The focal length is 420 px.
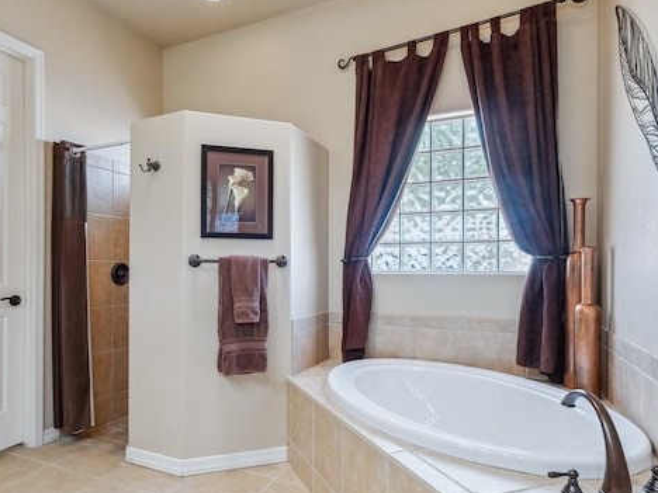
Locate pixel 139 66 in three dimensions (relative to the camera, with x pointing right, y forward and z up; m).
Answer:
(-1.40, 3.04, 1.32)

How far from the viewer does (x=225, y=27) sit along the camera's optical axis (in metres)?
2.99

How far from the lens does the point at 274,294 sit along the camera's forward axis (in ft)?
7.28

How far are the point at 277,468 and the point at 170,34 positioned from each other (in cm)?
301

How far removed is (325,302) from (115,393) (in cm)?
154

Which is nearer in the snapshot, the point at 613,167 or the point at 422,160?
the point at 613,167

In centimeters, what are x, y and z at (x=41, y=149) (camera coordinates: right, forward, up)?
(-162, 226, 55)

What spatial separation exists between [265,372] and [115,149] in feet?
5.94

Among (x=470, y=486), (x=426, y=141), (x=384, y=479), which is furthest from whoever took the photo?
(x=426, y=141)

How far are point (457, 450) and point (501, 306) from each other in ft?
4.04

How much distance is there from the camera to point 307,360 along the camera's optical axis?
2.39 metres

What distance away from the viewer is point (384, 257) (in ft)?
8.67

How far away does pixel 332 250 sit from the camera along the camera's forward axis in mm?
2673

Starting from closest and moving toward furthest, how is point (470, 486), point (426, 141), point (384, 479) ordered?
1. point (470, 486)
2. point (384, 479)
3. point (426, 141)

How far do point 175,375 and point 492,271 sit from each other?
1777mm

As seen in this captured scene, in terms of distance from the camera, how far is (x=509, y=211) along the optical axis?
7.33 ft

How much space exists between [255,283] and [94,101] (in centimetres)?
171

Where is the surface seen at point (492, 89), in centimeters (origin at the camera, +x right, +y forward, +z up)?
(84, 233, 82)

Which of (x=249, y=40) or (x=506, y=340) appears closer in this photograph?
(x=506, y=340)

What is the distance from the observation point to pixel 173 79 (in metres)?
3.24

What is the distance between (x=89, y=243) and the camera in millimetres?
2495

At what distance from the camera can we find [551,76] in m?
2.24

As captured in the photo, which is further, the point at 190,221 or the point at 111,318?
the point at 111,318
